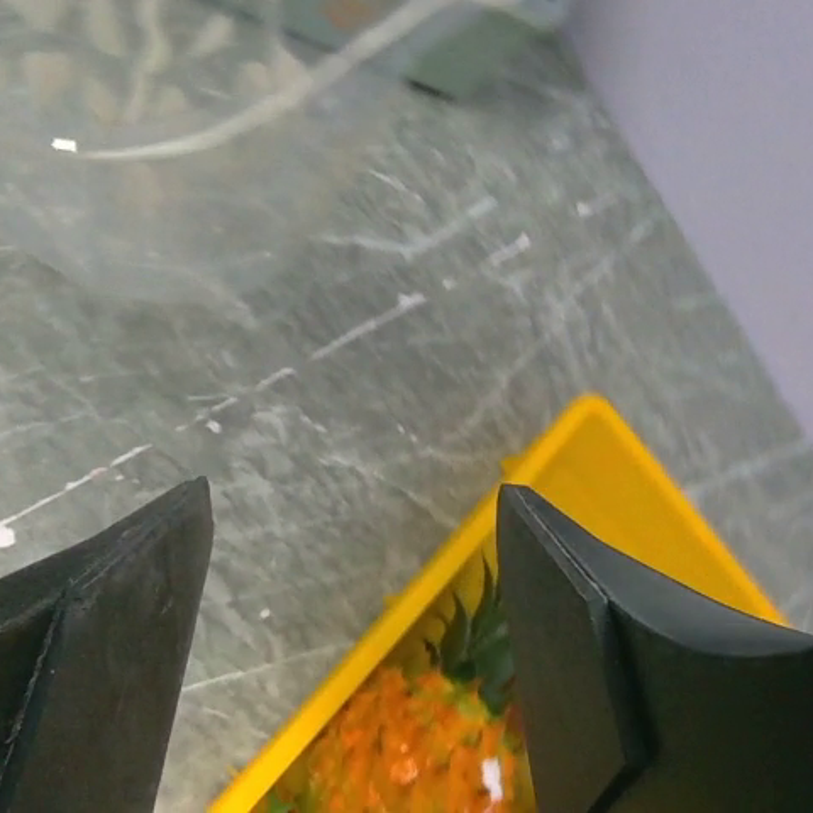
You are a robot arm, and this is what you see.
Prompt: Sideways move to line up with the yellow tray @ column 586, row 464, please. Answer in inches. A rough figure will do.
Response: 6 inches right

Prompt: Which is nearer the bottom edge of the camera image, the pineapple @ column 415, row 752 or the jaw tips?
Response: the pineapple @ column 415, row 752

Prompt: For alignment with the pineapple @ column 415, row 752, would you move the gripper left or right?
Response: right

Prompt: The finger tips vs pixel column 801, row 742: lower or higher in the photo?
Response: higher

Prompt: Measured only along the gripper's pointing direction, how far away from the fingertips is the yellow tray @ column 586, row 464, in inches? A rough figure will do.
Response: 8 inches

